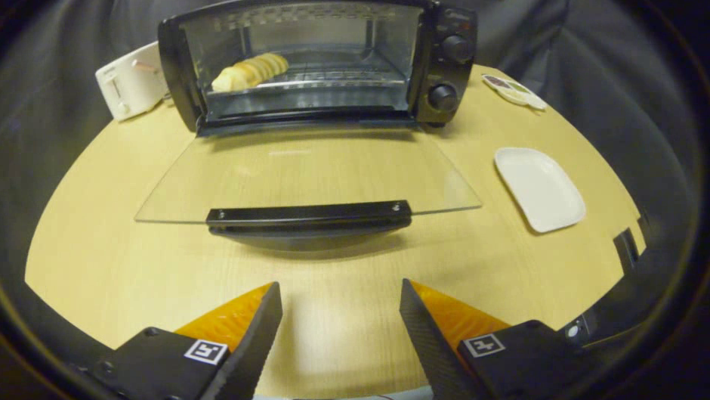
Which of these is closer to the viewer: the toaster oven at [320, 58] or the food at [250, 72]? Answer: the food
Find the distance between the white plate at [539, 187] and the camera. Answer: 245 mm
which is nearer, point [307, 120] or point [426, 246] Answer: point [426, 246]
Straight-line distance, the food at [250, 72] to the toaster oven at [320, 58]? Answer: 209 mm
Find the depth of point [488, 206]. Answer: 223 mm
